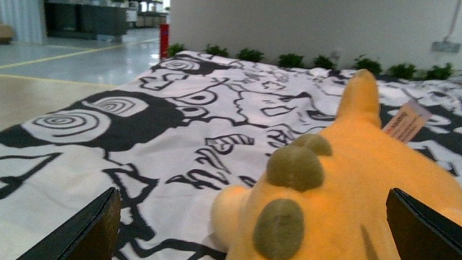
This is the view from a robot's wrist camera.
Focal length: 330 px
[INFO] the plush toy L-R distance from jaws: 0.020 m to the right
[INFO] gripper advance to level with the white tag: 0.162 m
[INFO] left/right shift for the white tag: 0.145 m to the right
[INFO] gripper line to the plush toy, vertical (wrist cam): 0.016 m down
